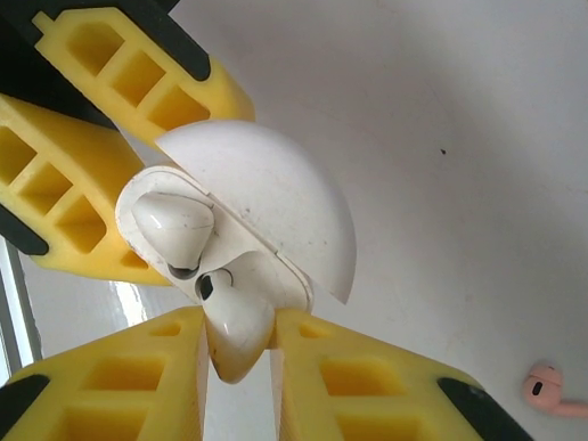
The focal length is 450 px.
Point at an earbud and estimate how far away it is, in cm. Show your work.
Location: (241, 320)
Opposite edges: (229, 273), (250, 369)
Apparent size = sqrt((250 - 229)**2 + (369 - 273)**2) = 98 px
Real size ~ 1.8 cm
Depth = focal length * real size / apparent size = 450 * 1.8 / 98 = 8.3 cm
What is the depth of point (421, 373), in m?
0.06
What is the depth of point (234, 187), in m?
0.08
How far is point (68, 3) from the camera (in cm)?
9.6
